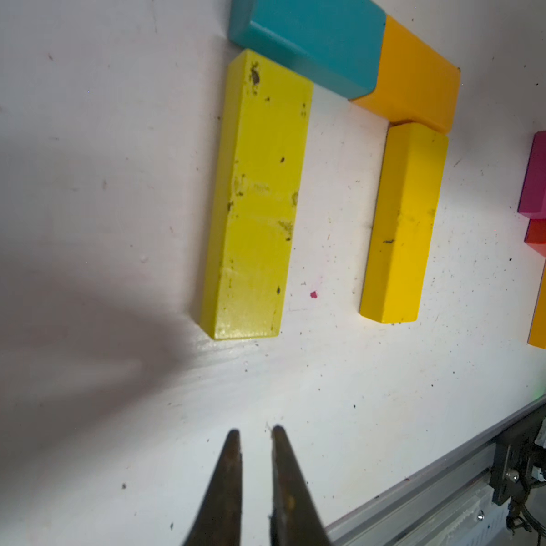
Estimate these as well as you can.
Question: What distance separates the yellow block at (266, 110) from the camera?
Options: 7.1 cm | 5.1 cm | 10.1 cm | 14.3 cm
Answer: 10.1 cm

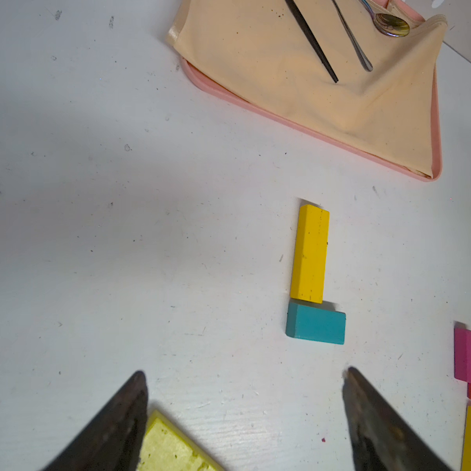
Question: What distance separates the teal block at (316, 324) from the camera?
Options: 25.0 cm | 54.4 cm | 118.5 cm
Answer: 25.0 cm

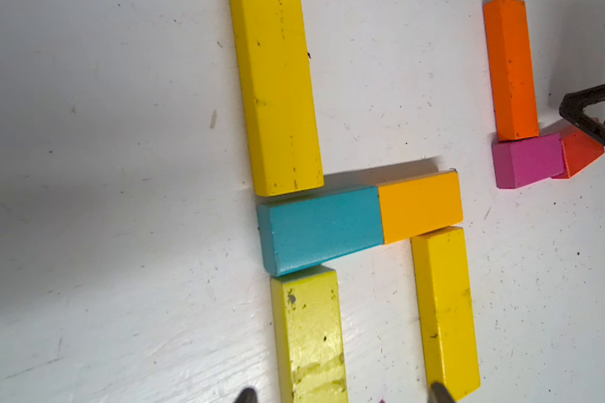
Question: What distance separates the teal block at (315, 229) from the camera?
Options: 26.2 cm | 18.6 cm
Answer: 18.6 cm

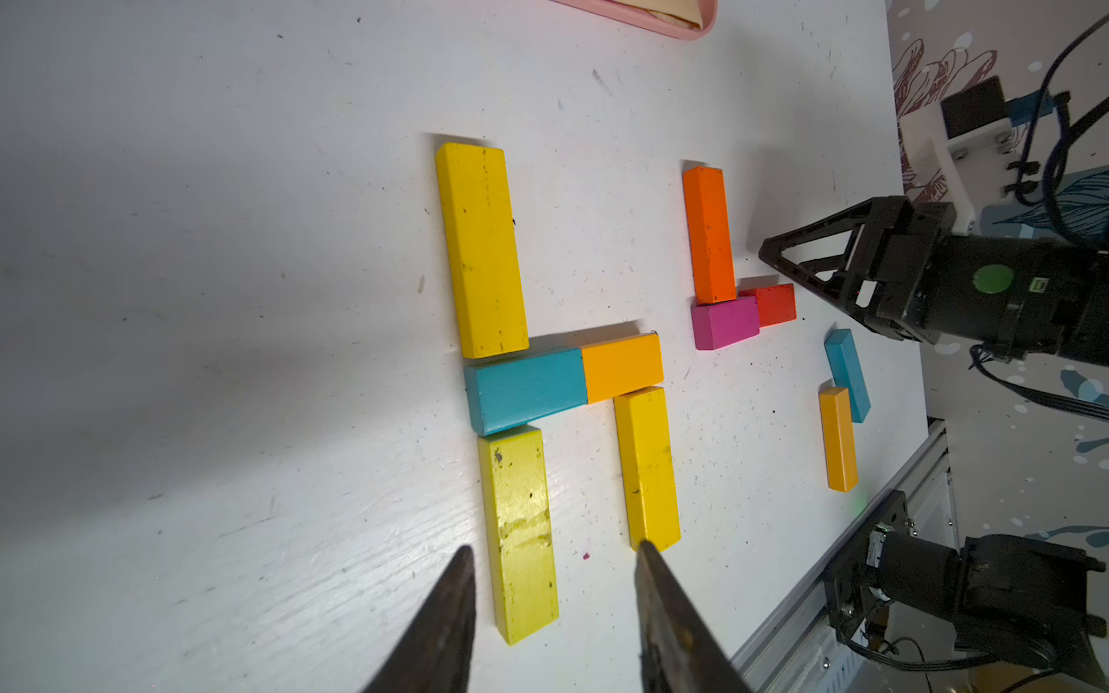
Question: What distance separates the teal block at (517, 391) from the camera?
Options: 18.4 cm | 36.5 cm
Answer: 18.4 cm

